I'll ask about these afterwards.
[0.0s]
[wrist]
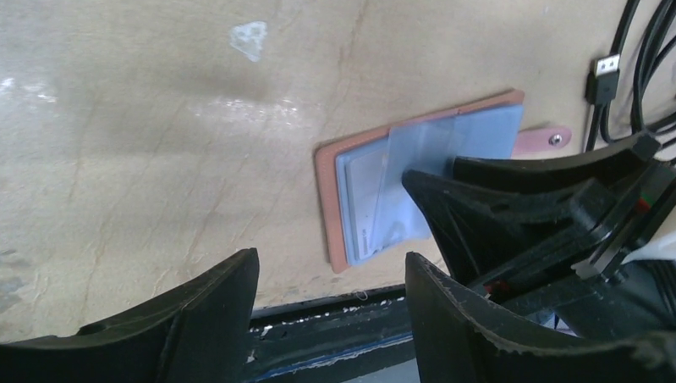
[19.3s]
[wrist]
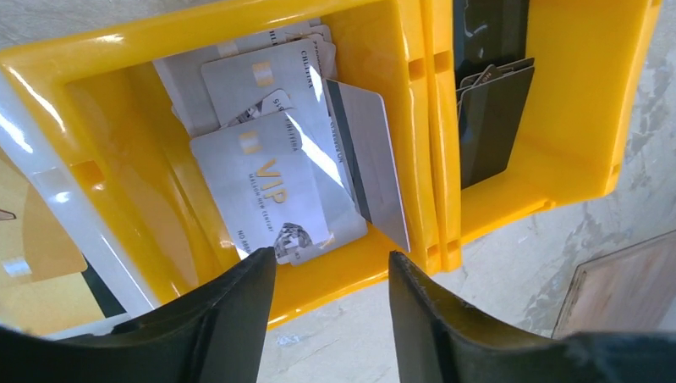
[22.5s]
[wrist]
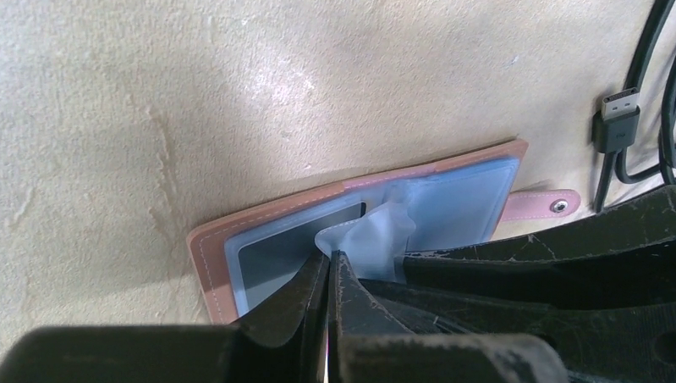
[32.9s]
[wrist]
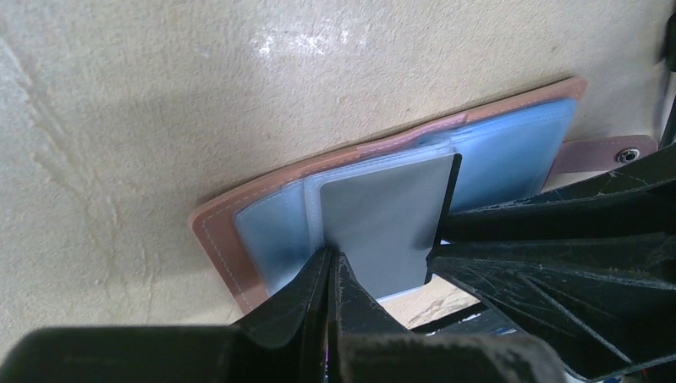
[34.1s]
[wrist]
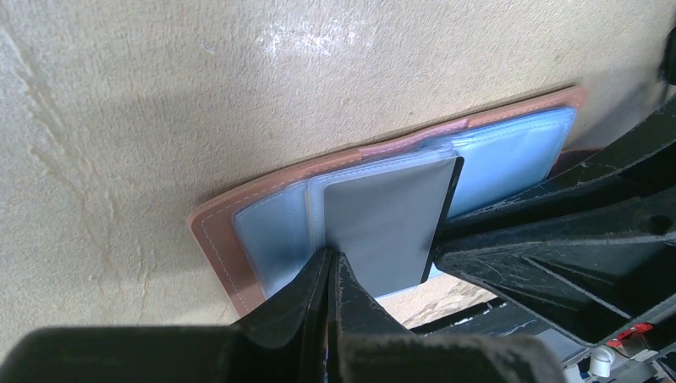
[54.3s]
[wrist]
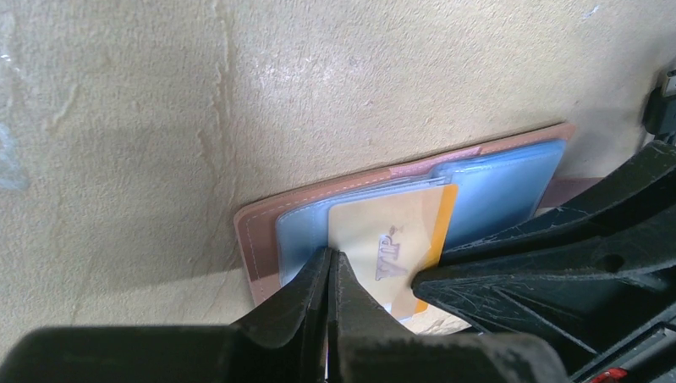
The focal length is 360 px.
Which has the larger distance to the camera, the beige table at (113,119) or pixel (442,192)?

pixel (442,192)

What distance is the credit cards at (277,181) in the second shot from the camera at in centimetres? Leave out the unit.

20.0

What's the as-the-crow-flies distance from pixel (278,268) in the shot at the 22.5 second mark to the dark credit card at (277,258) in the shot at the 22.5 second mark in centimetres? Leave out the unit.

0.5

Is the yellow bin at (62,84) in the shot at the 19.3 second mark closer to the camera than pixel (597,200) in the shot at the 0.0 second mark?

yes

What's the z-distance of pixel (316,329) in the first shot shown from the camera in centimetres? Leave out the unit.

30.4

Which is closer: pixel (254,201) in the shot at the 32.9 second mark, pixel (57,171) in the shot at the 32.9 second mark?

pixel (57,171) in the shot at the 32.9 second mark

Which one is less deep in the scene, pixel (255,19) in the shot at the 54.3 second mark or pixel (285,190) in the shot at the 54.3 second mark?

pixel (255,19) in the shot at the 54.3 second mark

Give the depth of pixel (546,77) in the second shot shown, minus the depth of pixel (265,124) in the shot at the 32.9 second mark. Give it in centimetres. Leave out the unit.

10.7

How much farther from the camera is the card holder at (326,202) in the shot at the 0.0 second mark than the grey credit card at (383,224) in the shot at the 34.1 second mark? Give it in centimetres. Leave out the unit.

8.5

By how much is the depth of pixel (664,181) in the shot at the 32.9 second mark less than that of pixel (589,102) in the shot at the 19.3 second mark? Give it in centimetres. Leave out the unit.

7.3

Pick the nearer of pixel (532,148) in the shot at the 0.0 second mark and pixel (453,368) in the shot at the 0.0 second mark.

pixel (453,368) in the shot at the 0.0 second mark

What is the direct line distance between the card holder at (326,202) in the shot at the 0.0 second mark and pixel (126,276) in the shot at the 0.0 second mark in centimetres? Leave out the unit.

11.9

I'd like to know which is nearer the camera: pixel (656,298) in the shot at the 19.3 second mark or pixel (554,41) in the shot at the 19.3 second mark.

pixel (554,41) in the shot at the 19.3 second mark

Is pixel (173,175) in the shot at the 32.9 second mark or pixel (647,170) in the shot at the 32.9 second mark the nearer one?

pixel (173,175) in the shot at the 32.9 second mark

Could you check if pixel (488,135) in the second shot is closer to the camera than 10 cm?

no

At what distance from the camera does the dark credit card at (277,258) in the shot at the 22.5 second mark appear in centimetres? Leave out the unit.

14.0

